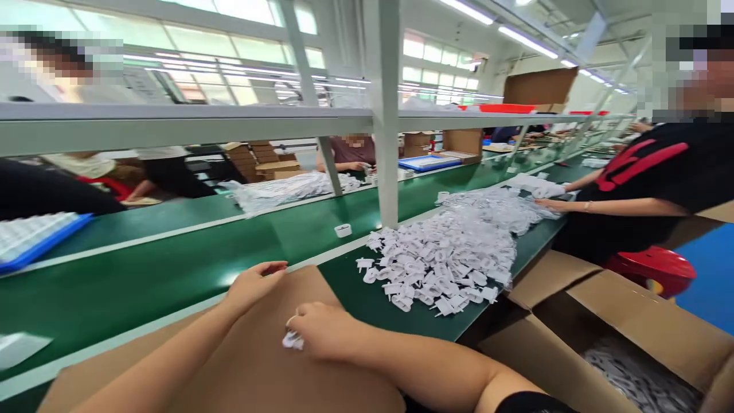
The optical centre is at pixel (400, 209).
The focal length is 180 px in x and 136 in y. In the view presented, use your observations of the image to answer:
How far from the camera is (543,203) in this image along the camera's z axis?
720 millimetres

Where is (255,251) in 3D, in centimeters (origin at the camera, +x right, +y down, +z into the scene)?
(-44.7, 17.1, 55.1)

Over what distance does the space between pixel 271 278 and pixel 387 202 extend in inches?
13.48

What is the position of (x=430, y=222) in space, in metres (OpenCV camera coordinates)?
(0.101, 0.057, 0.613)

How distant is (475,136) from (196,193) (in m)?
2.734

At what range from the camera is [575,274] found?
59.2 centimetres

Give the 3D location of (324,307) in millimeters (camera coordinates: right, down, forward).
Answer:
(-135, 232, 318)

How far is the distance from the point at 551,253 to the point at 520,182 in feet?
1.753

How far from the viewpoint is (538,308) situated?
2.656 ft

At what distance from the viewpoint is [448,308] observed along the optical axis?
1.164 feet

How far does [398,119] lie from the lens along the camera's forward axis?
14.81 inches

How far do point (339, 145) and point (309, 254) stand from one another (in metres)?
0.956

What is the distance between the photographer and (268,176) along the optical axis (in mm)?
2476

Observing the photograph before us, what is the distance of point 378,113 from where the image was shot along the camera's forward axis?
1.148ft

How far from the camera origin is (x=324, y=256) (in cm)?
50.9

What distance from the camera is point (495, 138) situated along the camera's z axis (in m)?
2.524
